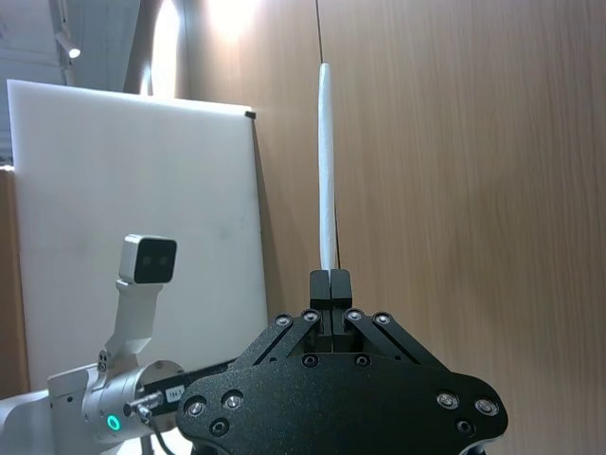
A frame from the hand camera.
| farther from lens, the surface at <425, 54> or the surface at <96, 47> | The surface at <96, 47>. |
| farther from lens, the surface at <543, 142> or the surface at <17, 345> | The surface at <17, 345>. |
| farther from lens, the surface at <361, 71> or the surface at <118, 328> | The surface at <361, 71>. |
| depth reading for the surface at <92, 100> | 76.5 cm. |
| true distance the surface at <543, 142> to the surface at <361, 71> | 31.0 cm. |
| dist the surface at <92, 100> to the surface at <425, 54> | 66.4 cm. |
